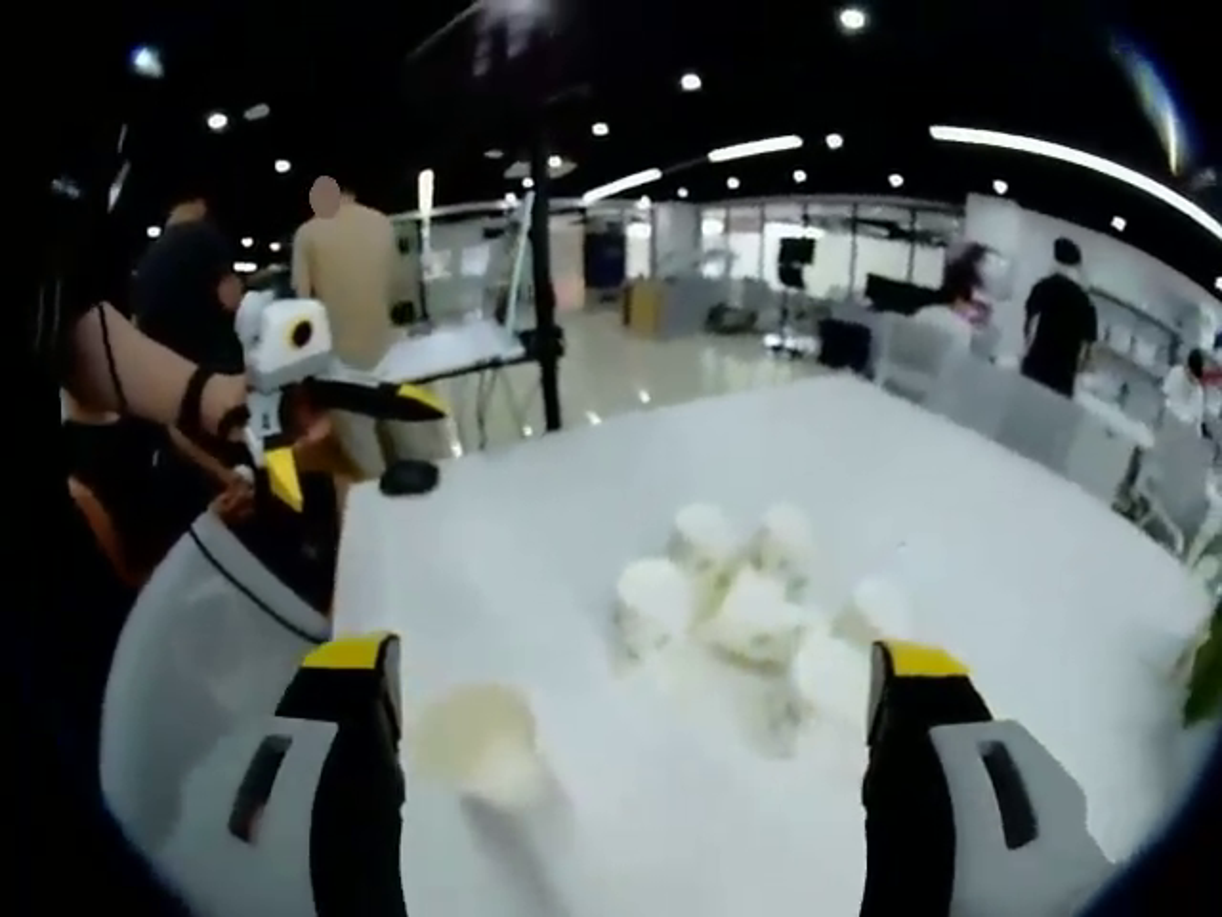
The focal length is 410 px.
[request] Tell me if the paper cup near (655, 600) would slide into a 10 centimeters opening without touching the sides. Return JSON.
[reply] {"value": true}
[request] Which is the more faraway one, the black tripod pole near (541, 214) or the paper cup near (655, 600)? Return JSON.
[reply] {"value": "black tripod pole"}
